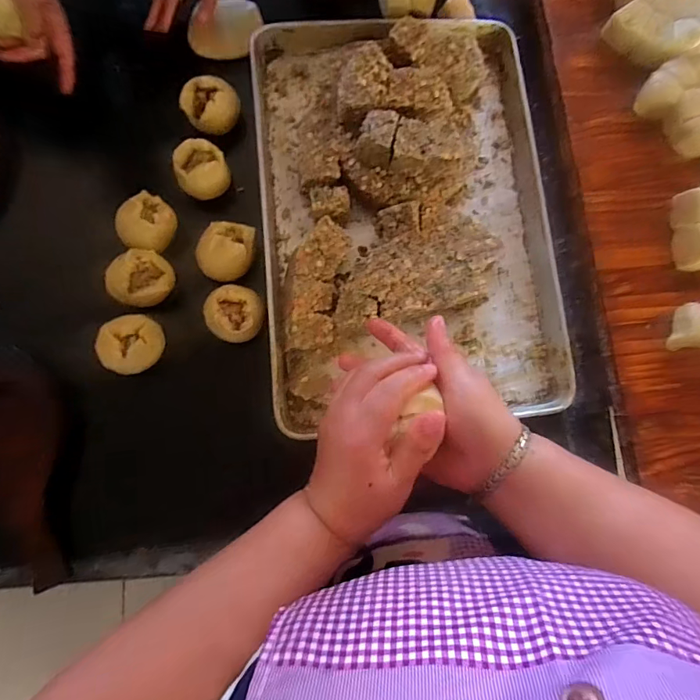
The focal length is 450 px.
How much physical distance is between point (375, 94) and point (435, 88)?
8.2 cm

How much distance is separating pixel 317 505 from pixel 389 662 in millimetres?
135

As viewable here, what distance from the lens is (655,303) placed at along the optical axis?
2.069 feet

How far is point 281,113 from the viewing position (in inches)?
26.94

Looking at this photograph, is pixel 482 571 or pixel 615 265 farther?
pixel 615 265

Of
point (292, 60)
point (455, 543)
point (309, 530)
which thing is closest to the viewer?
point (309, 530)

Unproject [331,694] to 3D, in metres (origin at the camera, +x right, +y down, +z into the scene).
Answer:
(-0.008, 0.145, 0.193)

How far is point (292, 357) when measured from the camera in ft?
2.056

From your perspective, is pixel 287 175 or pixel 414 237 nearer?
pixel 414 237

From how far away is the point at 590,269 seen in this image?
0.649 m

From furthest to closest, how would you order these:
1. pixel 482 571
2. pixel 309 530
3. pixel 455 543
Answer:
pixel 455 543, pixel 309 530, pixel 482 571

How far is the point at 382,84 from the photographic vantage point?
588 mm

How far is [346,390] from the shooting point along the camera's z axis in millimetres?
327

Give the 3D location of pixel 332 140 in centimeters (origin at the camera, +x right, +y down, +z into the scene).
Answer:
(-2.5, -29.7, 62.7)

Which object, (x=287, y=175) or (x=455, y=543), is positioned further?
(x=287, y=175)

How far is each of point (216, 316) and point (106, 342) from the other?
0.444 ft

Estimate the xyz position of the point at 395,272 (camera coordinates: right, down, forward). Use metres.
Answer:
(0.062, -0.105, 0.601)

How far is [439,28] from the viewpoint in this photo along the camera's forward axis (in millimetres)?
602

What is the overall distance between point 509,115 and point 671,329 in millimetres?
415

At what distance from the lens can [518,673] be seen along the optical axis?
0.622 ft

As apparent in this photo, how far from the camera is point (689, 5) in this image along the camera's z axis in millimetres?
681

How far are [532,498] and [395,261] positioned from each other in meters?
0.377

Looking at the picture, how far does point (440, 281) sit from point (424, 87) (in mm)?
259
